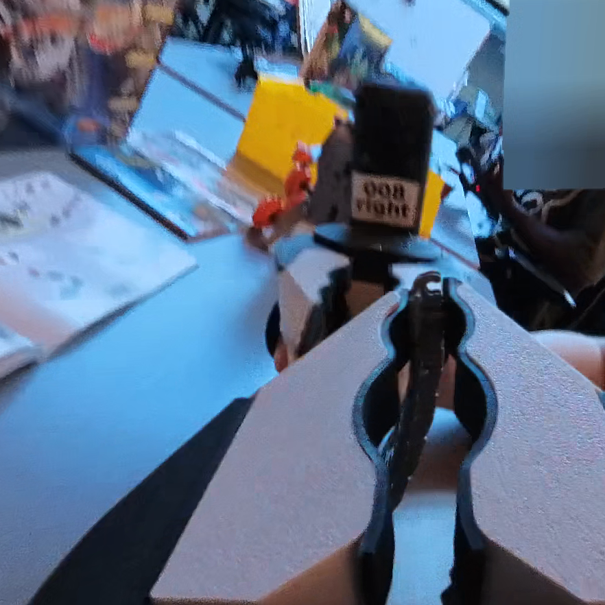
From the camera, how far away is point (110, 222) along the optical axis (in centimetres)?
46.6

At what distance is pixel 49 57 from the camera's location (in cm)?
46.0

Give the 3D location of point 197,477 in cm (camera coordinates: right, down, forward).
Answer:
(-1.4, 2.6, 8.5)

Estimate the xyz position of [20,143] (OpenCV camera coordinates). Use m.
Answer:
(-0.198, -0.116, 0.491)

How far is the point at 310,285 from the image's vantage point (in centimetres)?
23.5

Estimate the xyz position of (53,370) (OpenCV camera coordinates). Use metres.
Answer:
(-0.116, 0.037, 0.312)

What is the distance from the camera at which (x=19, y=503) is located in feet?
0.794

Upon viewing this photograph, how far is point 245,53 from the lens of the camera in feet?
4.382

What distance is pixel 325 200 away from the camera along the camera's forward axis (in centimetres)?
57.0

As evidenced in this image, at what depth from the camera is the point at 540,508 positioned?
2.65 inches

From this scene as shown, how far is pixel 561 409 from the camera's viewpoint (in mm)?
83

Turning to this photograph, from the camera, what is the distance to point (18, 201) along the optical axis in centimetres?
43.0
